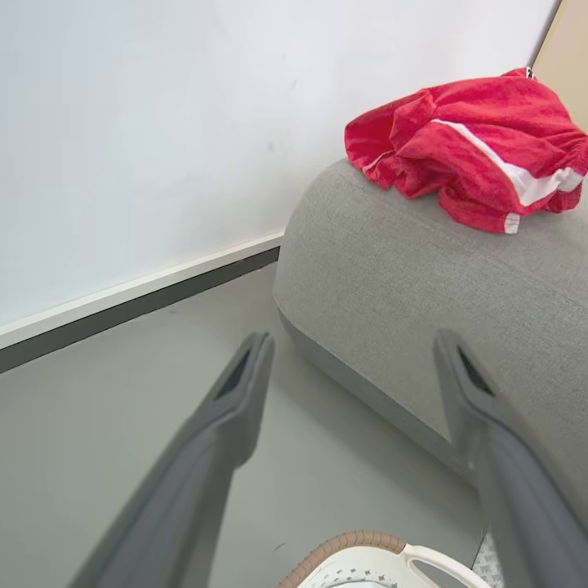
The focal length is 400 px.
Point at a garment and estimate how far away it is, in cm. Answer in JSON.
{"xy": [478, 141], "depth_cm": 36.2}
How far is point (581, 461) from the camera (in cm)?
38.7
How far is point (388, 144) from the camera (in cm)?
46.1
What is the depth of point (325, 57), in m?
0.68
